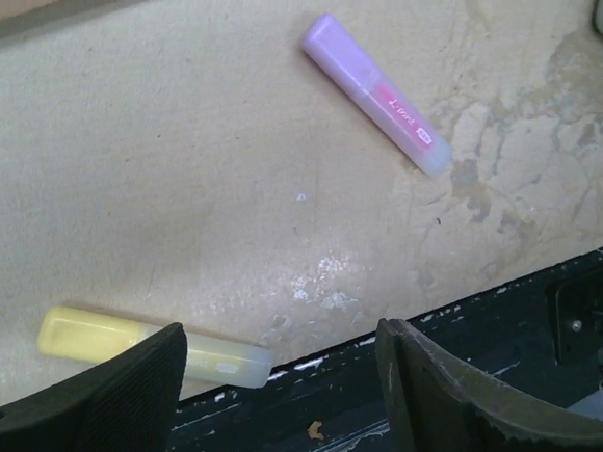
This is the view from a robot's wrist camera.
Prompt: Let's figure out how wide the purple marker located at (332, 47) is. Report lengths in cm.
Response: 2.3cm or so.

